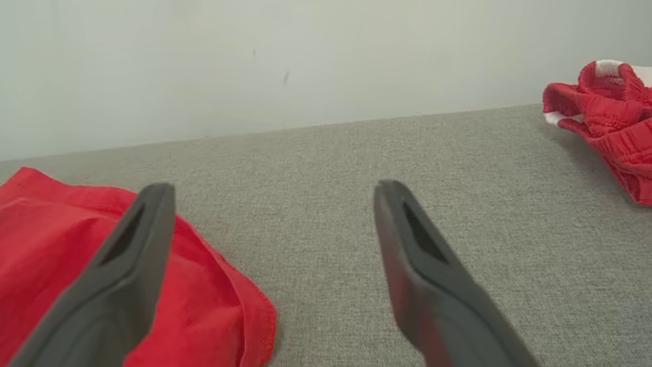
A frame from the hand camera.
### What's the length of the vector from the point at <79, 13> to the point at <464, 131> (centimeters)?
I get 45.2 centimeters.

### i need the depth for the point at <604, 134>
[centimeters]
The depth is 27.8 centimeters.

### I'd like the distance from the camera to the point at <367, 330>. [centimeters]
The depth is 22.9 centimeters.

